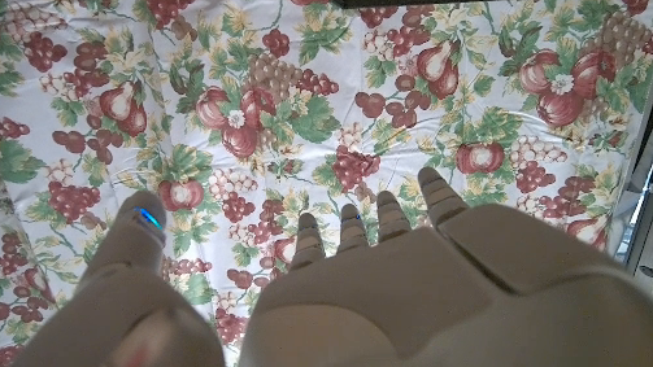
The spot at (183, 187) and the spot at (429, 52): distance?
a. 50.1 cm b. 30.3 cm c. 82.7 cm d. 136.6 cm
a.
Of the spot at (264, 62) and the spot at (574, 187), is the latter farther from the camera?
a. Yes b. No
a.
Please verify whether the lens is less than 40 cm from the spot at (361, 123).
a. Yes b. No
b.
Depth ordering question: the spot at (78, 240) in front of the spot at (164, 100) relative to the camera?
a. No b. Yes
a.
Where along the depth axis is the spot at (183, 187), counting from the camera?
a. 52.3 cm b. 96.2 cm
a.
